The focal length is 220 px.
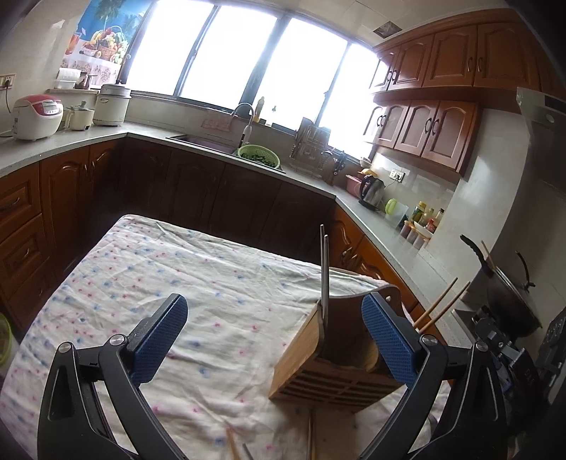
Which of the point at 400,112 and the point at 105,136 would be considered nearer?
the point at 105,136

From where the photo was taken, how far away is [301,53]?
1506 mm

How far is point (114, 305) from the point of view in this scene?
9.69 inches

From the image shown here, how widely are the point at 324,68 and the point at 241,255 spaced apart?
2.009 m

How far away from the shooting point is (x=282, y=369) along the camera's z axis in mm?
232

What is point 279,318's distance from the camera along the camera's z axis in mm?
363

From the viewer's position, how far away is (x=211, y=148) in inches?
54.87

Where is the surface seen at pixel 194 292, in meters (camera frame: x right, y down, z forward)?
(-0.130, 0.101, 0.341)

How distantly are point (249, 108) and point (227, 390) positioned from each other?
5.950ft

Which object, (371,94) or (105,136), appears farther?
(371,94)

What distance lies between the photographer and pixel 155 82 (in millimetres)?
1490

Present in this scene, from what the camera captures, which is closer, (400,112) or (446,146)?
(446,146)

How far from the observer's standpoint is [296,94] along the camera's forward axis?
169.1 cm

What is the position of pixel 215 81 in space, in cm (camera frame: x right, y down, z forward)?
(-51.3, -136.6, 158.5)

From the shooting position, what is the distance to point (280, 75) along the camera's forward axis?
5.260 feet

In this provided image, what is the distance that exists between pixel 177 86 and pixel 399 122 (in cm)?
188.9

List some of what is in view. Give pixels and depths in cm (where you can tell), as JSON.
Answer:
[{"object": "wok", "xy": [508, 301]}, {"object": "wooden utensil holder", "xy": [318, 371], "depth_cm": 18.2}, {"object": "rice cooker", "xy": [36, 116]}, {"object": "cloth-covered table", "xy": [177, 282], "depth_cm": 34.5}]

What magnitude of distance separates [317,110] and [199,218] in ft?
4.649
